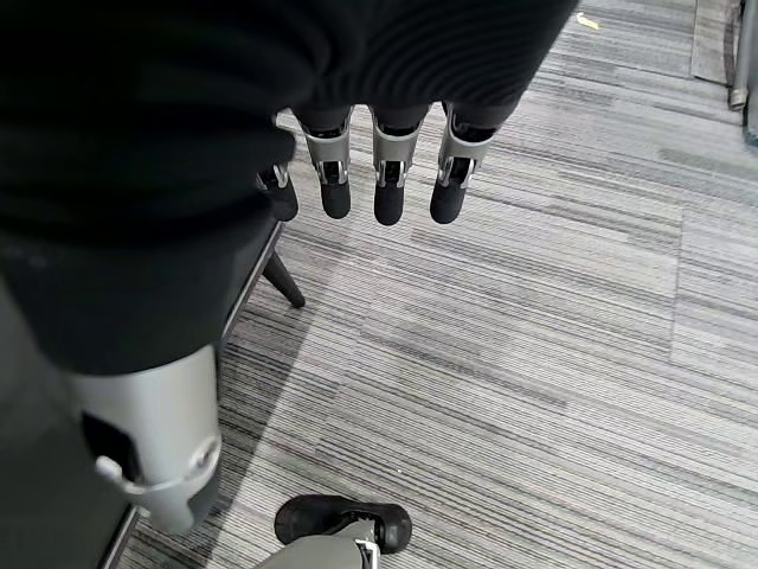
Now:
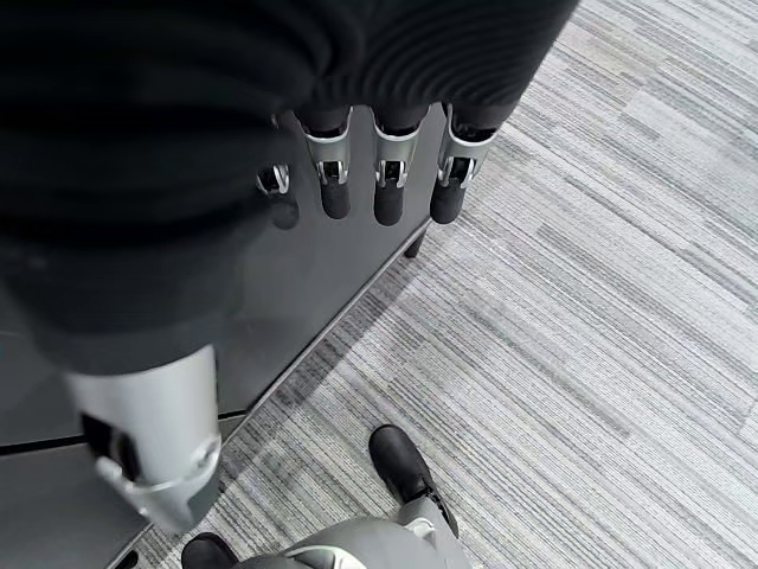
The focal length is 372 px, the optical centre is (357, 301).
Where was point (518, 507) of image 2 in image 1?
[487, 527]
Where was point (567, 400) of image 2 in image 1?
[496, 391]
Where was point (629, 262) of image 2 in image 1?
[504, 236]
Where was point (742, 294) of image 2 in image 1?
[617, 226]
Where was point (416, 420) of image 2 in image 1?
[355, 474]
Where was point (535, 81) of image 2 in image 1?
hidden
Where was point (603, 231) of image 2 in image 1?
[470, 216]
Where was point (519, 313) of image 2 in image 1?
[420, 322]
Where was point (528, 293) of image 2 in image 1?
[423, 299]
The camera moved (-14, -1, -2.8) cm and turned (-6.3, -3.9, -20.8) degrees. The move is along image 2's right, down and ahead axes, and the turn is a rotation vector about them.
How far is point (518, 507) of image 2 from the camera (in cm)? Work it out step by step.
Match in image 1: (487, 527)
Lens distortion: small
Without the rotation = (487, 527) rotated by (6.3, 3.9, 20.8) degrees = (428, 512)
Shift in x = 428 - 518 = -90 px
Pixels from centre = 428 - 357 = 71 px
Depth = (focal length * move right - pixels from centre * move ahead) / shift = (372 * (-14) - 71 * (-2.8)) / (-90) = (-5208 - (-198.8)) / (-90) = -5009.2 / (-90) = 55.7 cm
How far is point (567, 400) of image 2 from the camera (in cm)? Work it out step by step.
Match in image 1: (496, 391)
Lens distortion: small
Without the rotation = (496, 391) rotated by (6.3, 3.9, 20.8) degrees = (487, 399)
Shift in x = 487 - 567 = -80 px
Pixels from centre = 487 - 357 = 130 px
Depth = (focal length * move right - pixels from centre * move ahead) / shift = (372 * (-14) - 130 * (-2.8)) / (-80) = (-5208 - (-364)) / (-80) = -4844 / (-80) = 60.5 cm
